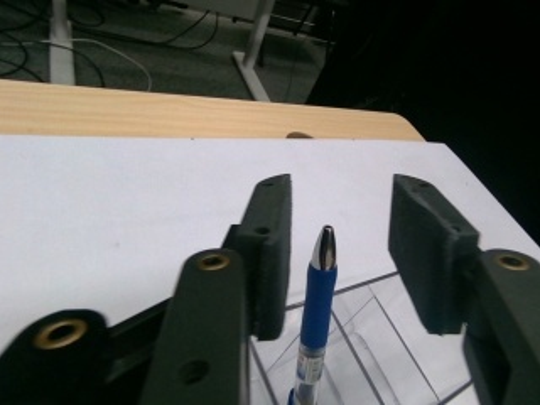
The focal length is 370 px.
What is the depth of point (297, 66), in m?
1.965
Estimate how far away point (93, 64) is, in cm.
132.9
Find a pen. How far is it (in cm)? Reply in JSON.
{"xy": [323, 264], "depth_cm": 12.7}
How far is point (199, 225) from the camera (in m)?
0.282
